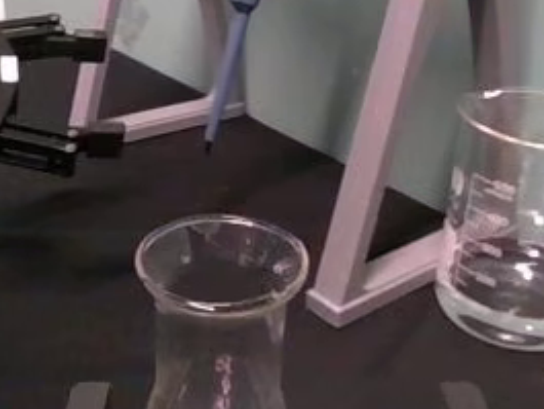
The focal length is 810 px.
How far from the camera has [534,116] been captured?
45.2 cm

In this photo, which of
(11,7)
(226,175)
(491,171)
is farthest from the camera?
(11,7)

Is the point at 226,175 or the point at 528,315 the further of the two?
the point at 226,175

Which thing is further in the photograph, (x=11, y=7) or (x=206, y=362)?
(x=11, y=7)

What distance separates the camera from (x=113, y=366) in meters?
0.396

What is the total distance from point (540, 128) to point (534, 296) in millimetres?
96

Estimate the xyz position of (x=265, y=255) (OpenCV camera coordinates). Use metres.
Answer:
(-0.002, 0.014, 0.227)

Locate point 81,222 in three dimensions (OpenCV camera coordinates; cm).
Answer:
(-12.4, 1.2, 52.2)

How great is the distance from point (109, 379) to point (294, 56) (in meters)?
0.349

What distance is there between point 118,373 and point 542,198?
0.721 ft

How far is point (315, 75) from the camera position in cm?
64.1

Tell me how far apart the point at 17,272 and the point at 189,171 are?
17.8cm

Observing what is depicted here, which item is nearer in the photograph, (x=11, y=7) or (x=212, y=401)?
(x=212, y=401)

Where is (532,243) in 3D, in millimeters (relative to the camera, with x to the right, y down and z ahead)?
(128, 19, 405)

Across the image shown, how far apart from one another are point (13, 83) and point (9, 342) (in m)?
0.130

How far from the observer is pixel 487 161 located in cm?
39.8

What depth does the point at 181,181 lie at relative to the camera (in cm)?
58.7

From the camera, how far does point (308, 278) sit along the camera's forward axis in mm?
483

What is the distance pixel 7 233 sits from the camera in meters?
0.505

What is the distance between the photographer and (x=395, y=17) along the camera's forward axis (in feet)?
1.315

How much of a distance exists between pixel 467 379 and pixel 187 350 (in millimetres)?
244

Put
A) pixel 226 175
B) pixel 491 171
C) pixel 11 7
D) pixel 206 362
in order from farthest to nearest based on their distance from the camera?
pixel 11 7
pixel 226 175
pixel 491 171
pixel 206 362

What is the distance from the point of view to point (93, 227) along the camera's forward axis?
518 millimetres
